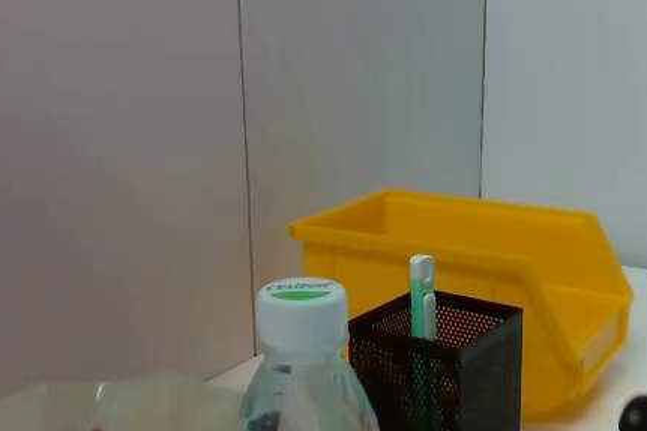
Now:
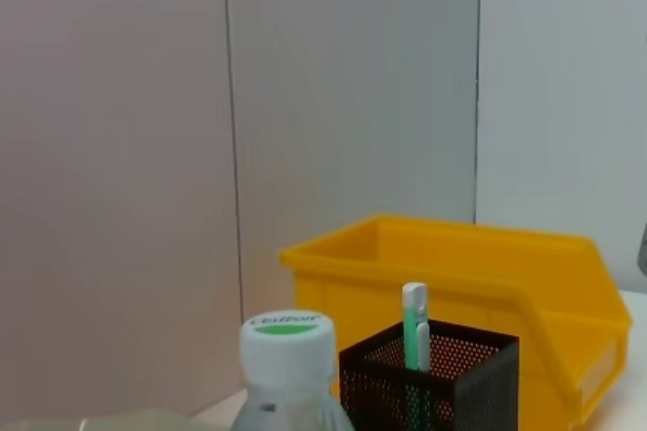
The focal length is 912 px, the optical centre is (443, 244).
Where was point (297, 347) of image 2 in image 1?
[312, 312]
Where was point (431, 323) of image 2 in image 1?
[437, 294]
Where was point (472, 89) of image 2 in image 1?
[479, 64]
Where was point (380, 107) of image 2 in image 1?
[388, 82]
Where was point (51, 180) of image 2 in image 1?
[69, 152]
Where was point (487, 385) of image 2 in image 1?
[491, 353]
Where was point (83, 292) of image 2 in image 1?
[99, 260]
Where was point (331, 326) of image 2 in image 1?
[343, 293]
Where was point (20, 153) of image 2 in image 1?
[39, 125]
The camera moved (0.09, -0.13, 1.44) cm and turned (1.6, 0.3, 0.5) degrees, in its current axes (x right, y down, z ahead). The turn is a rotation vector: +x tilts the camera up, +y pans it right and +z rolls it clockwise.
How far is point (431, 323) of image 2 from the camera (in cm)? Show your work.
Same point in image 1: (437, 294)
Lens distortion: small
With the camera's turn undone = (437, 294) rotated by (-1.6, -0.3, -0.5) degrees = (433, 320)
Disparity in y = 320 - 323 = -3 px, too small to triangulate
Depth ≈ 52.9 cm
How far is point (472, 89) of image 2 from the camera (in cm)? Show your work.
Same point in image 1: (479, 64)
Lens distortion: small
With the camera's turn undone = (479, 64) rotated by (-1.6, -0.3, -0.5) degrees = (473, 90)
Disparity in x = 473 - 472 = 1 px, too small to triangulate
Depth ≈ 100.2 cm
